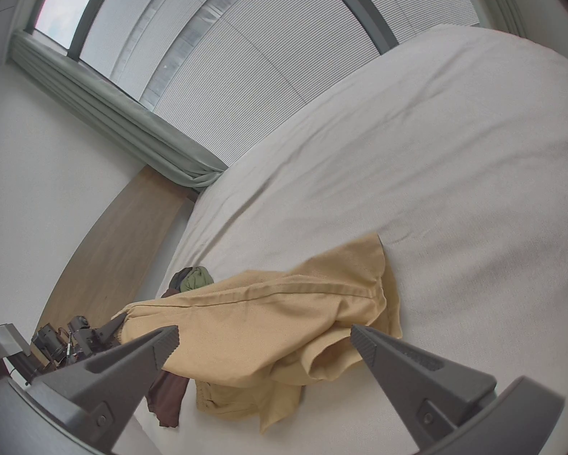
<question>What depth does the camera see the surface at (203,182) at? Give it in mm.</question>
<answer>Somewhere near 1248 mm.</answer>
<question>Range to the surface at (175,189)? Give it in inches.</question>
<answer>The surface at (175,189) sits about 48.5 in away.</answer>
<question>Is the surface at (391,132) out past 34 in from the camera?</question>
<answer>no</answer>
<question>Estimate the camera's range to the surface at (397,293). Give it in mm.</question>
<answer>188 mm, roughly.</answer>
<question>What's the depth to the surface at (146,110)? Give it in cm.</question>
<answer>It's 90.8 cm away.</answer>
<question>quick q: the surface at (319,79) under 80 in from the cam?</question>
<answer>yes</answer>
